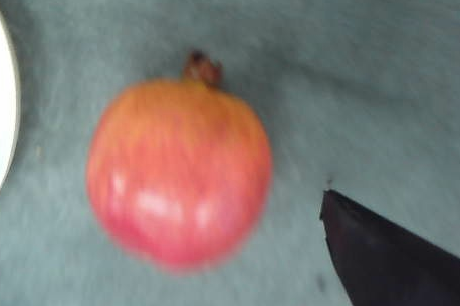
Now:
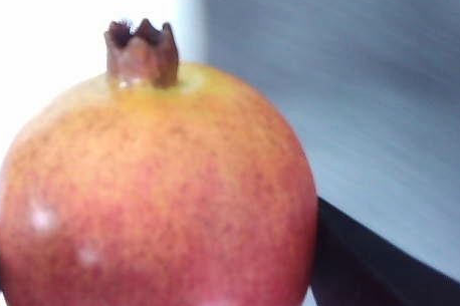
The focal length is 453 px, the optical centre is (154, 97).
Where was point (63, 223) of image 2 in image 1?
moved
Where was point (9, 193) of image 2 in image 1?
moved
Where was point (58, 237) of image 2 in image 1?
moved
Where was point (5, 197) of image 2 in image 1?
moved
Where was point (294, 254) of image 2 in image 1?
on the gripper
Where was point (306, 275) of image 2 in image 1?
on the gripper
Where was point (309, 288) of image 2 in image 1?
on the gripper
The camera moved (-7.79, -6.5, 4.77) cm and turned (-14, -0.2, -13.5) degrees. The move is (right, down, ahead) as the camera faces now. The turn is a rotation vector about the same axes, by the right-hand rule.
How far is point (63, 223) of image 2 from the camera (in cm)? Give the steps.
In image 1: it moved, so can't triangulate
Estimated depth ≈ 7.8 cm
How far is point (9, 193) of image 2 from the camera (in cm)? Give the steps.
In image 1: it moved, so can't triangulate
Estimated depth ≈ 8.7 cm
